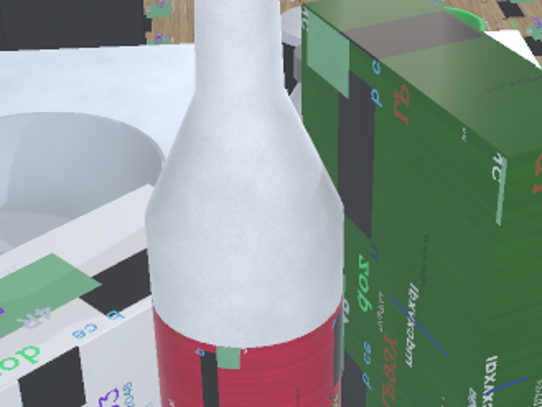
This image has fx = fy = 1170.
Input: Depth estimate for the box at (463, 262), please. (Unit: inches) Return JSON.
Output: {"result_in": 18.1}
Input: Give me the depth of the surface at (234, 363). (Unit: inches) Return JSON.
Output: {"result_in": 17.2}
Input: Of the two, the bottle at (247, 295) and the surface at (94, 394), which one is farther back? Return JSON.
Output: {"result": "surface at (94, 394)"}
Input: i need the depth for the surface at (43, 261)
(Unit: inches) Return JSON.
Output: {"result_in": 23.0}
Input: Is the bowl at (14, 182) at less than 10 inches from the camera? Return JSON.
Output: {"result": false}
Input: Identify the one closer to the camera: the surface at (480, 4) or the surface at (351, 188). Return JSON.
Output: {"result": "surface at (351, 188)"}
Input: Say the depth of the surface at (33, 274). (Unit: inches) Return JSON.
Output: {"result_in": 22.6}
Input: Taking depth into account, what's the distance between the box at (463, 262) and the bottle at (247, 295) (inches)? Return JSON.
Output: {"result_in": 3.6}
